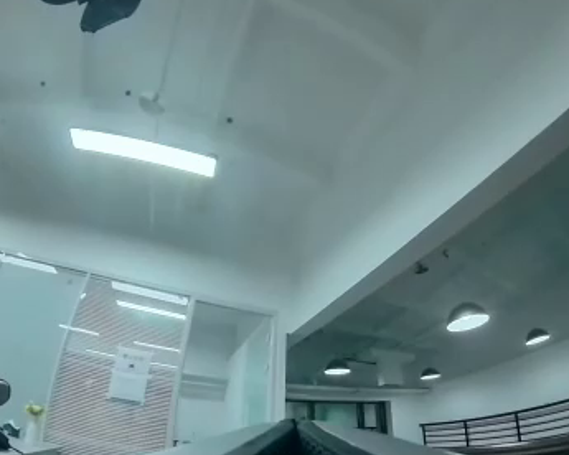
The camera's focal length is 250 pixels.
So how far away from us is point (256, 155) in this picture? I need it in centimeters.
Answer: 312.1 centimeters
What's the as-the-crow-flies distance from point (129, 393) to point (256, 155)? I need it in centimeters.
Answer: 292.1 centimeters
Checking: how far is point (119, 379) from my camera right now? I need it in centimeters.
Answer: 179.6 centimeters
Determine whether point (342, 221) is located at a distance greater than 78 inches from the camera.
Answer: Yes
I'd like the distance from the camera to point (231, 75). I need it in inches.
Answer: 99.5 inches
